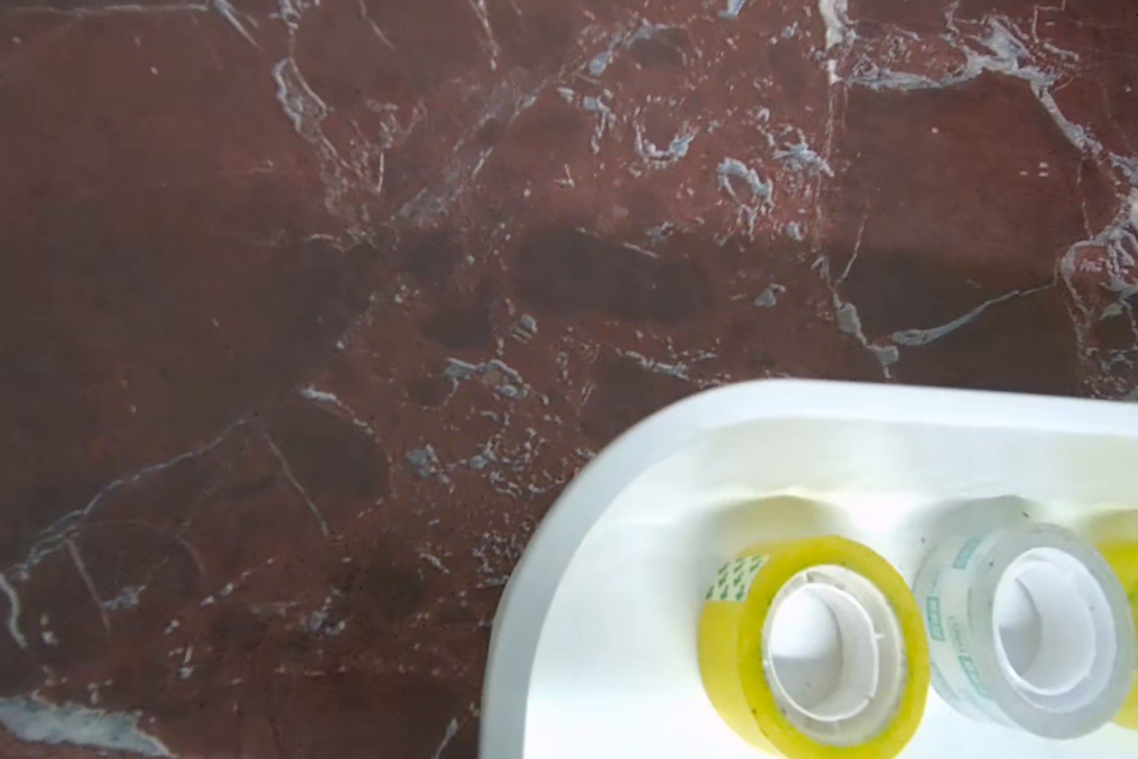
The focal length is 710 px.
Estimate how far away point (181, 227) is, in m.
0.160
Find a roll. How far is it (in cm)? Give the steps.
Pixel: (814, 652)
Endpoints: (702, 669), (926, 648)
Span in the image = √((926 - 702)² + (669 - 648)²) = 225 px
Real span ≈ 5.1 cm
Distance from the camera = focal length · real span / span in the image = 710 · 5.1 / 225 = 16.1 cm
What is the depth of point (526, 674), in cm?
9.8
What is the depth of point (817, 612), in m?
0.173
